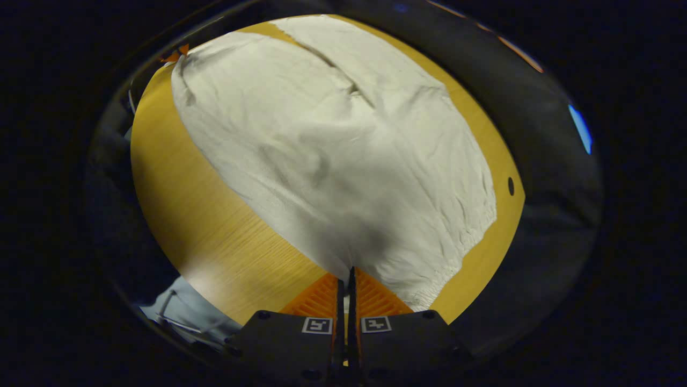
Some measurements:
How far is the trousers seen at (333,161) from me, looking through this camera? (Unit: cm) Leave out the unit. 16.5
what is distance of the gathered waistband seen at (467,236) to the camera
(Unit: cm) Leave out the unit. 20.5
From where this photo was taken, how far away is the point at (477,125)? (Unit: cm) Leave out the unit. 25.1
